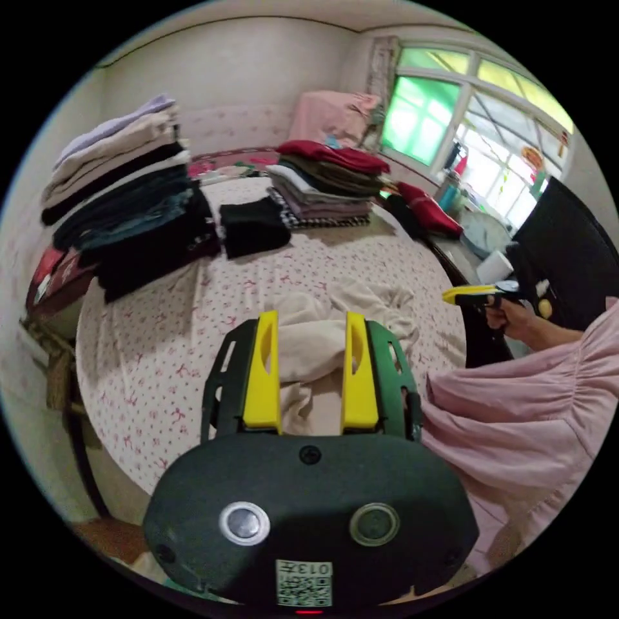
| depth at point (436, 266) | 641 mm |
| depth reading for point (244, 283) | 449 mm |
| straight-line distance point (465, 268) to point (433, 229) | 234 mm |
